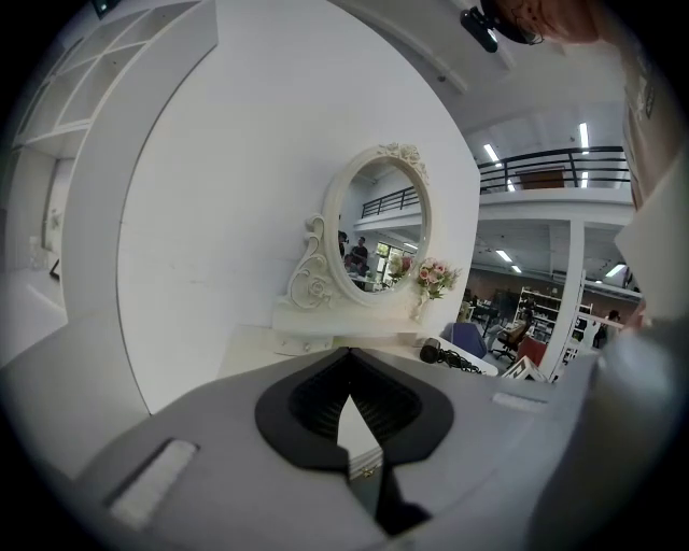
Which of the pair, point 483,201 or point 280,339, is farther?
point 483,201

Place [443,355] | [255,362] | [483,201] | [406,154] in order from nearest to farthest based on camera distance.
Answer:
1. [255,362]
2. [443,355]
3. [406,154]
4. [483,201]

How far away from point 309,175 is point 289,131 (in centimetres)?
17.7

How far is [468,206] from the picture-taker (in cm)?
92.7

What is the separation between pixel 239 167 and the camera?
40.0 centimetres

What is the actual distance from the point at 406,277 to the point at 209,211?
797 mm

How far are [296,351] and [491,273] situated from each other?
24.243 ft

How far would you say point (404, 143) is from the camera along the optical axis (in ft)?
1.982

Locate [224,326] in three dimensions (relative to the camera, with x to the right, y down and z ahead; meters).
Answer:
(-0.407, 0.184, 0.461)

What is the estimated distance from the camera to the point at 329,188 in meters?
0.505

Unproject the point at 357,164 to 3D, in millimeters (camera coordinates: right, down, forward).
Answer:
(44, -378, 506)

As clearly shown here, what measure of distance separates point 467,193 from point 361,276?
1011mm

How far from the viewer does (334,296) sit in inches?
22.35

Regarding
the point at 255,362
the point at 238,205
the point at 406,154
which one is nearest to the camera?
the point at 255,362

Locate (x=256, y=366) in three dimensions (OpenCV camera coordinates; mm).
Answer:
(-218, 233, 340)

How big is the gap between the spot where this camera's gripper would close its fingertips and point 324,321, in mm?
426

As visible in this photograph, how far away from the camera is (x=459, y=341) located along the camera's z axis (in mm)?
920

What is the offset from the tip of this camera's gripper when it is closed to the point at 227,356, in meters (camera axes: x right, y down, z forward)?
(-0.307, 0.163, 0.224)

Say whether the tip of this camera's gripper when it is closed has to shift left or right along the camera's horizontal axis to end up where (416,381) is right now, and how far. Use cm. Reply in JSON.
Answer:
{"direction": "right", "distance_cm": 2.2}

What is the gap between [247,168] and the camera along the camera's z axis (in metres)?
0.411

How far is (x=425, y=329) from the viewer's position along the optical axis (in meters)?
0.647

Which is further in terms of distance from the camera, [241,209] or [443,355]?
[443,355]

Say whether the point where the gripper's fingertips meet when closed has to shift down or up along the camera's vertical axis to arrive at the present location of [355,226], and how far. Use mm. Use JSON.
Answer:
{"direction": "up", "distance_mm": 220}

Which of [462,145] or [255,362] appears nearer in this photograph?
[255,362]

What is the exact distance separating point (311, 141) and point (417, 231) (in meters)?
0.584

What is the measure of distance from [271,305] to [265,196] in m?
0.356

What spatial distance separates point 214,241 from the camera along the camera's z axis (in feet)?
1.359
